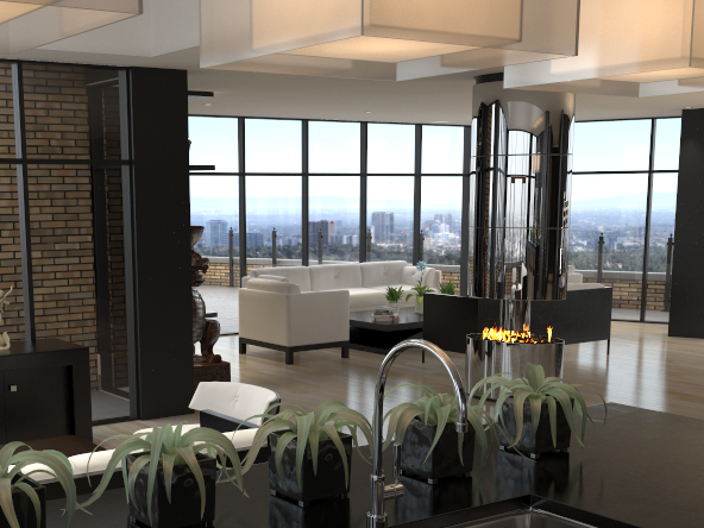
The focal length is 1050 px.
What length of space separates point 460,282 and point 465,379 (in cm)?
664

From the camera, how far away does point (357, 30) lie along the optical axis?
1847 millimetres

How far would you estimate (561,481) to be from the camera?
2632mm

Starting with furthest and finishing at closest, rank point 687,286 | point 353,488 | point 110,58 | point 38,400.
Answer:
point 687,286 → point 110,58 → point 38,400 → point 353,488

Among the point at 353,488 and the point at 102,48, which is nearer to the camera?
the point at 353,488

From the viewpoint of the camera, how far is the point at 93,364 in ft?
26.4

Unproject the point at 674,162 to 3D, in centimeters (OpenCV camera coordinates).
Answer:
(424, -131, 1454)

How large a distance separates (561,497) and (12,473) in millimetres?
1268

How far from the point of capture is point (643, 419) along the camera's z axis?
3.38 metres

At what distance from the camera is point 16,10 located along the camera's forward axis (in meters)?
1.70

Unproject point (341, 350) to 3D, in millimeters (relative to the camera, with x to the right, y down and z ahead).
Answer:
(-112, 948, 11539)

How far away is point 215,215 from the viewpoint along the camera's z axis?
1327 cm

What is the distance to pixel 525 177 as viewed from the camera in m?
8.85

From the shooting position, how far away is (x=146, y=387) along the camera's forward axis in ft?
27.0

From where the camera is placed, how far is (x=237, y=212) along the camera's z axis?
13.5m

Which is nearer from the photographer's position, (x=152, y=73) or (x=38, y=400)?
(x=38, y=400)

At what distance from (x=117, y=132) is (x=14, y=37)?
626 centimetres

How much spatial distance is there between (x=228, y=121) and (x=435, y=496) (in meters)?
11.2

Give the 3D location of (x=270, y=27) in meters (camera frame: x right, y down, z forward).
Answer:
(-0.16, -0.44, 2.05)

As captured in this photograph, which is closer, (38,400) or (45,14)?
(45,14)

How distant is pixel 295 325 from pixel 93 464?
7.21 m

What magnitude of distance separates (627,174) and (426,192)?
2.73 meters

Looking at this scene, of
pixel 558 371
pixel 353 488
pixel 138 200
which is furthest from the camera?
pixel 558 371
